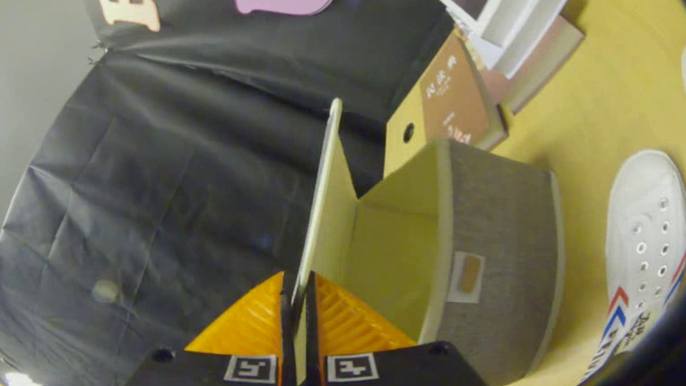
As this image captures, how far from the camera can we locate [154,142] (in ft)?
2.96

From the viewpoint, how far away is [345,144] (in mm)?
1068

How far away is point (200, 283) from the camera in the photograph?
2.564 feet

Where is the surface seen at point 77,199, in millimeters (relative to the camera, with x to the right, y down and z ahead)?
(-937, 67, 736)

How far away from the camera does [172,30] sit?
2.831 ft

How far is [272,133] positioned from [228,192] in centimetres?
30.0

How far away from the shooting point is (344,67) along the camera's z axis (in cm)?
95.2

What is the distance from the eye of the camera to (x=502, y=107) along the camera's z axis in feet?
1.31

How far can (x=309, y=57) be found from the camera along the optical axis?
0.94 meters

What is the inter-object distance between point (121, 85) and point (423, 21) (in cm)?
125.0

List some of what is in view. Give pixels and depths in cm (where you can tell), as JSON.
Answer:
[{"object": "yellow wooden table", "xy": [617, 94]}, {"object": "grey fabric storage box", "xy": [500, 246], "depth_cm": 19.9}]

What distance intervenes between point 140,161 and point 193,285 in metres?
0.54

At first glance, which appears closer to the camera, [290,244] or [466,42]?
[466,42]

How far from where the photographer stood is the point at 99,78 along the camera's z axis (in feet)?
2.99

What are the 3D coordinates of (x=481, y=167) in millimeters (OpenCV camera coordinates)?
(115, -21, 222)

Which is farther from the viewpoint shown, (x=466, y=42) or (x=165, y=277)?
(x=165, y=277)

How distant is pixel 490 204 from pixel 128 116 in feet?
4.05

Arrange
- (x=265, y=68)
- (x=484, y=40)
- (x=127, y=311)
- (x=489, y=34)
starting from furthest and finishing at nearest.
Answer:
(x=265, y=68), (x=127, y=311), (x=484, y=40), (x=489, y=34)
